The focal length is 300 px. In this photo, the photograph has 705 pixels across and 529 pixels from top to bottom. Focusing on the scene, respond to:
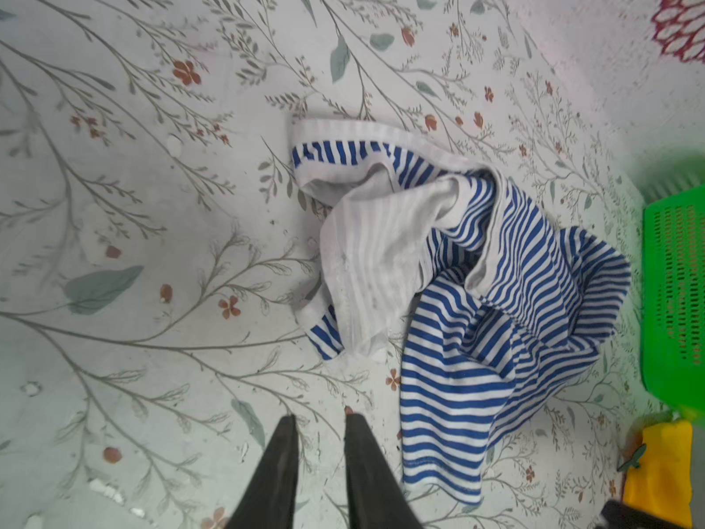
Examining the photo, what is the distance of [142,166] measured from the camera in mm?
141

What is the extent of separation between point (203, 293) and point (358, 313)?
85 millimetres

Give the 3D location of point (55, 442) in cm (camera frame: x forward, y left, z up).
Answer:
(11.4, 12.4, -7.0)

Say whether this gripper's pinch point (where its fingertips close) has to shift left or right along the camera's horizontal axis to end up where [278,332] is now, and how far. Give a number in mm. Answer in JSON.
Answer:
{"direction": "left", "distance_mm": 36}

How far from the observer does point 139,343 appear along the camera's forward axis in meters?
0.133

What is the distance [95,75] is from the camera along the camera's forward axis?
0.440ft

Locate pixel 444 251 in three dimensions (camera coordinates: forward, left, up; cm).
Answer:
(24.1, -7.2, 1.0)

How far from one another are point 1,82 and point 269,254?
135 millimetres

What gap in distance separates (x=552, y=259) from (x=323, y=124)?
255 millimetres

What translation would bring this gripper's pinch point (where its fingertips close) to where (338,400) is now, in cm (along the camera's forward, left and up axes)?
(8.9, 0.2, -3.0)

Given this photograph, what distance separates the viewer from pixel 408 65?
252 millimetres

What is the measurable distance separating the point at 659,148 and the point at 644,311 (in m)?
0.255

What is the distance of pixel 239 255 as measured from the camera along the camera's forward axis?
162mm

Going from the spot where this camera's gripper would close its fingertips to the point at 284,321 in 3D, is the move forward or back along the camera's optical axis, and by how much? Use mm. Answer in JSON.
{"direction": "forward", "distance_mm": 76}

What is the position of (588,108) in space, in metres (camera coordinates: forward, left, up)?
(0.444, -0.332, 0.207)

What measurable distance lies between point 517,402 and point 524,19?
1.326 ft

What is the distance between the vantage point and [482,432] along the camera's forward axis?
0.221 m

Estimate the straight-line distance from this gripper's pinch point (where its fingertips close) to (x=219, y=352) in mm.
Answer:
85

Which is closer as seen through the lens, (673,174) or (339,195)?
(339,195)

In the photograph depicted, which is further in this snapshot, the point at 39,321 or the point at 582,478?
the point at 582,478

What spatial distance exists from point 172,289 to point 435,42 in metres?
0.291

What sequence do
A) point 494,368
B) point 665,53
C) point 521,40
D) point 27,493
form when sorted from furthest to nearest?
1. point 665,53
2. point 521,40
3. point 494,368
4. point 27,493

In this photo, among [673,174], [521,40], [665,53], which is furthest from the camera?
[673,174]

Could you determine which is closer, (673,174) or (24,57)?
(24,57)

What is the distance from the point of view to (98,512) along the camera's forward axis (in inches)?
4.70

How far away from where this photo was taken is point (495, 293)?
24.4 cm

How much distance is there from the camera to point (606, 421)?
36.4 centimetres
